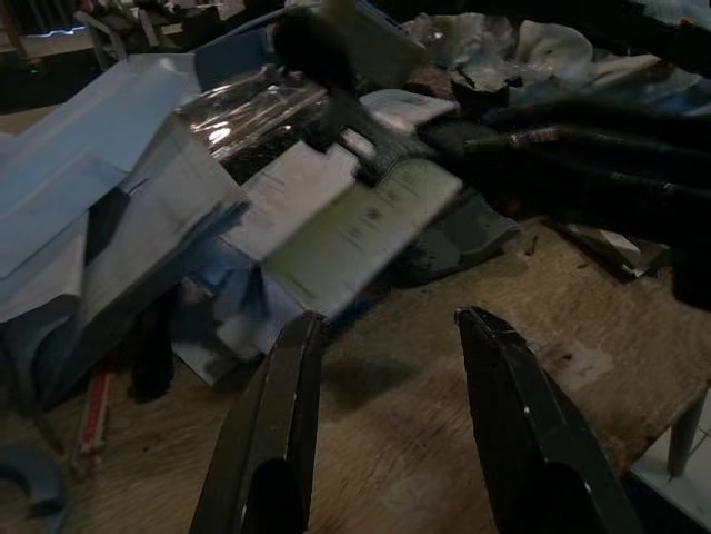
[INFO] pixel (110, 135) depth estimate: 21.2 centimeters
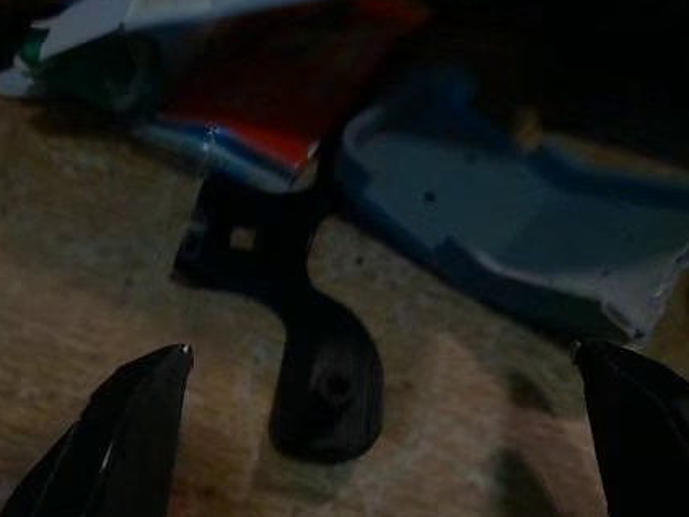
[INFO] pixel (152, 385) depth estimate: 9.2 centimeters
